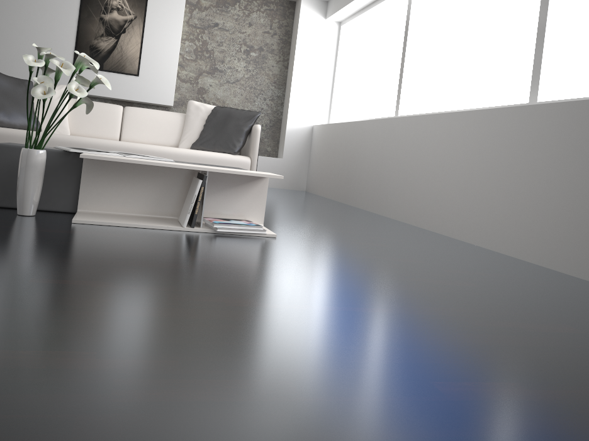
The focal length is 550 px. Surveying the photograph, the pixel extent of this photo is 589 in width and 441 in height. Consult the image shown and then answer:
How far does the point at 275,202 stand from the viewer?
16.2 ft

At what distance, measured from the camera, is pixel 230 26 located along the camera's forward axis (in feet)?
22.9

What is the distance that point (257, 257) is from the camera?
88.0 inches

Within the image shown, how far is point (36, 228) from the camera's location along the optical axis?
230cm

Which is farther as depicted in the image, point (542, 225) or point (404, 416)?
point (542, 225)

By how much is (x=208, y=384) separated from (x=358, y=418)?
0.27m

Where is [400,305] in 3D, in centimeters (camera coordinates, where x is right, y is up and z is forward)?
(33, -26, 174)

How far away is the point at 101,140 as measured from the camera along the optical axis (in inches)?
167

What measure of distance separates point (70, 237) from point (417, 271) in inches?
55.3

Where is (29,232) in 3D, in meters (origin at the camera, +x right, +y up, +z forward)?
(-1.03, -0.05, 2.19)

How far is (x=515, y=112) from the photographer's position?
320 cm

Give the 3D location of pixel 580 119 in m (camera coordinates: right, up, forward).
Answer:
(1.43, 0.50, 2.72)

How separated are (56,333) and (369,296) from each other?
0.97m

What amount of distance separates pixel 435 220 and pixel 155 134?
8.33 feet

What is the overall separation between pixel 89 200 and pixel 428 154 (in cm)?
249

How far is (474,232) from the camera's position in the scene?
11.6ft

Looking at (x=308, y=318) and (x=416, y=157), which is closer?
(x=308, y=318)

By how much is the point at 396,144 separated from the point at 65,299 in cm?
373

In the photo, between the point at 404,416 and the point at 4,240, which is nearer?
the point at 404,416

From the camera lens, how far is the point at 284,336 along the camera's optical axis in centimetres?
132

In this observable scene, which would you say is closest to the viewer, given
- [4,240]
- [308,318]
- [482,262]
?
[308,318]

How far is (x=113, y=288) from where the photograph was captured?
1.55 m

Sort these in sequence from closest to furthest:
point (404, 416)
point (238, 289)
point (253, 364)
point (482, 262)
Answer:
1. point (404, 416)
2. point (253, 364)
3. point (238, 289)
4. point (482, 262)
